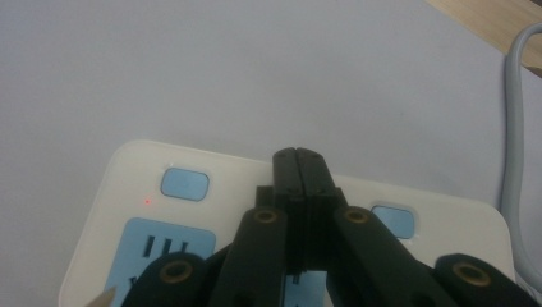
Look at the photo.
What is the depth value of the small red light at x=147, y=202 (meters)? Tell me briefly.
The small red light at x=147, y=202 sits about 0.105 meters away.
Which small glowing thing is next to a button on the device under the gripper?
a small red light
What's the depth of pixel x=165, y=17 in this frame (meters)? Tell me briefly.
0.168 meters, roughly.
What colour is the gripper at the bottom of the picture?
The gripper is black.
What's the camera's distance to the power strip at x=211, y=224 (meters)? Tell me briefly.
That's 0.104 meters.
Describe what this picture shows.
A black gripper reaches over a white device with blue buttons and slotted blue panels, lying on a pale surface with a grey cable at the right.
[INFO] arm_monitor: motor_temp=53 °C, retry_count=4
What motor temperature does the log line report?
53 °C
